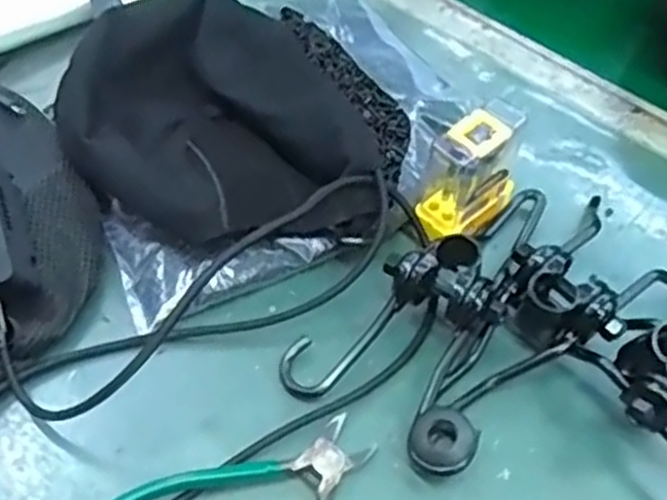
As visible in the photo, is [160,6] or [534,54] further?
[534,54]

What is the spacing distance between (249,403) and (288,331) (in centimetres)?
4.9

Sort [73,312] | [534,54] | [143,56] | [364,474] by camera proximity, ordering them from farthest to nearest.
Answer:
[534,54] > [143,56] > [73,312] > [364,474]

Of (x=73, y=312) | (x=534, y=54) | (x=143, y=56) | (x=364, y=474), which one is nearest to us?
(x=364, y=474)

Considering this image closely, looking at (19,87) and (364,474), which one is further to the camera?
(19,87)

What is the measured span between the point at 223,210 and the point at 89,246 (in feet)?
0.320

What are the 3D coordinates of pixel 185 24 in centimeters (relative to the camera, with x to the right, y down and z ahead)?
(-10.3, -15.7, 55.2)

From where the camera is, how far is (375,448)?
425 mm

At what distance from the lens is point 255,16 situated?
52.7 centimetres

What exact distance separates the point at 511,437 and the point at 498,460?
0.051 ft

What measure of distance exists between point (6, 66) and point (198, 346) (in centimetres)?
30.8

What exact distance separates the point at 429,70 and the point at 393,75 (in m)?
0.030

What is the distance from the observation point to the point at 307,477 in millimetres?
414

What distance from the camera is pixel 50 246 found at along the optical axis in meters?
0.479

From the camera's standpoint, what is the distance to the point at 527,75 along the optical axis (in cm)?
61.0

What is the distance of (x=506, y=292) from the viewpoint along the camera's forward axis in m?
0.458

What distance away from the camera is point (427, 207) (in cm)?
50.1

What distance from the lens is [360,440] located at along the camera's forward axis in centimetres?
43.0

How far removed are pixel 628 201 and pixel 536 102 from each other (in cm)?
10.1

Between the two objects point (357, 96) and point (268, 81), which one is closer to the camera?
point (268, 81)

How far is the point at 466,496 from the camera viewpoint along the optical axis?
416 mm

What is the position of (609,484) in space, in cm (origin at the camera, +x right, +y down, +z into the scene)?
(14.6, 12.5, 42.4)

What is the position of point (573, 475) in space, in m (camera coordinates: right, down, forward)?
(0.128, 0.121, 0.426)
